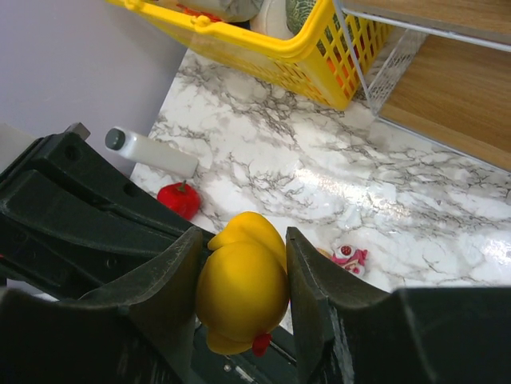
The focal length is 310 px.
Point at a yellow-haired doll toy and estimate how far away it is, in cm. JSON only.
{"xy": [243, 283], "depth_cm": 11.5}
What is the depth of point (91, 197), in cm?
15.4
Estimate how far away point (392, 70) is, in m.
0.488
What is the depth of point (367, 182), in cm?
47.7
